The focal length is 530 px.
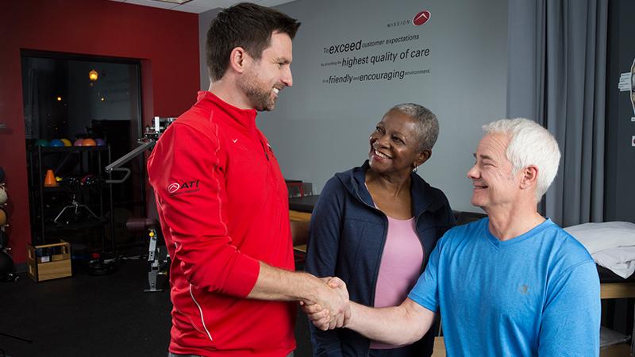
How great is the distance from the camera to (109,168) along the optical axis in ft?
15.7

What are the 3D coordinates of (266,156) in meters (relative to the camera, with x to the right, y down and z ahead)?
(-0.14, -0.06, 1.47)

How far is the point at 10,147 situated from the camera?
542 cm

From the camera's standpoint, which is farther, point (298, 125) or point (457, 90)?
point (298, 125)

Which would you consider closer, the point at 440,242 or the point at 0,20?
the point at 440,242

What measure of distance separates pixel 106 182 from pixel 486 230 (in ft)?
15.8

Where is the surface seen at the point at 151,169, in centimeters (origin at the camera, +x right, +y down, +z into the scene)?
(-40, -2, 129)

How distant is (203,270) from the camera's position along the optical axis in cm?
121

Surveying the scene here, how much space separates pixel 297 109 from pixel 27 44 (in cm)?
284

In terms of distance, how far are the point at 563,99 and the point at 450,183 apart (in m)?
1.30

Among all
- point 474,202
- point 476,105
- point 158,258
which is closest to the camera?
point 474,202

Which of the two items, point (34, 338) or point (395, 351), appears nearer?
point (395, 351)

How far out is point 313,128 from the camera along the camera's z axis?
18.4 feet

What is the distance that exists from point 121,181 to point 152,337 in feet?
7.14

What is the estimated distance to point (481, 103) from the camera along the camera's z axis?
13.4 feet

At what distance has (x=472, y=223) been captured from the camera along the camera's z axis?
1.65 metres

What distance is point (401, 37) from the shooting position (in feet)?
15.2

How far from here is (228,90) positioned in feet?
4.68

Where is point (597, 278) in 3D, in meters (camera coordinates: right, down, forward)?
(0.69, 0.24, 1.31)

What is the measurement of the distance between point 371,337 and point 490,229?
1.56 feet

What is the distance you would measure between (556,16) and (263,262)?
108 inches

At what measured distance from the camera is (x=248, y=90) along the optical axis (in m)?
1.43

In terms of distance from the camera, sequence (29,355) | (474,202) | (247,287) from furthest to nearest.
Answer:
1. (29,355)
2. (474,202)
3. (247,287)
